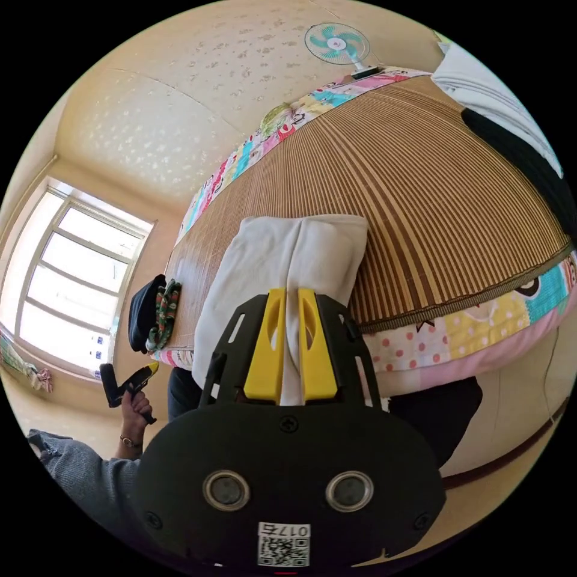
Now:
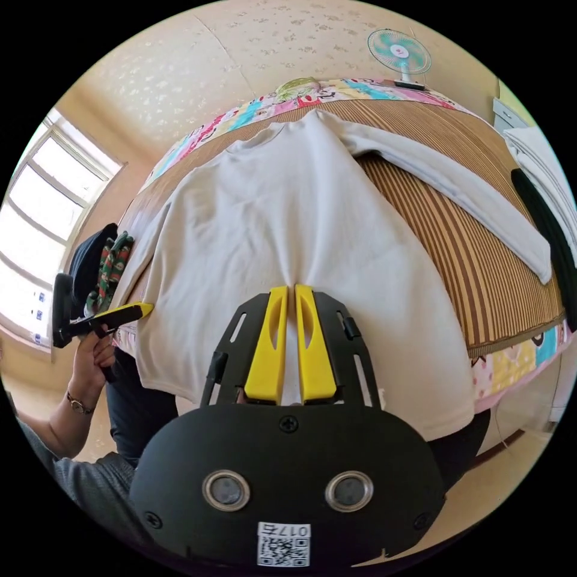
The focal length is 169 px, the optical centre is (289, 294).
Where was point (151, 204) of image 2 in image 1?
[188, 255]
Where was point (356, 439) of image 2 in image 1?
on the gripper
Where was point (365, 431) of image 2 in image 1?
on the gripper
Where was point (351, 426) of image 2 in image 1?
on the gripper
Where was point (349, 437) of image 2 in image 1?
on the gripper
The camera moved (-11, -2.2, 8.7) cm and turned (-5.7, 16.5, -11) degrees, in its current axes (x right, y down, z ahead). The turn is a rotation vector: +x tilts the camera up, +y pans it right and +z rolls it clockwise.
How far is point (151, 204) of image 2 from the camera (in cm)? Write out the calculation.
Match in image 1: (188, 255)
Lens distortion: too large to triangulate
Depth ≈ 49.8 cm
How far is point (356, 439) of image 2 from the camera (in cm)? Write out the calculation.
Match in image 1: it moves with the camera, so can't triangulate
Depth ≈ 3.9 cm
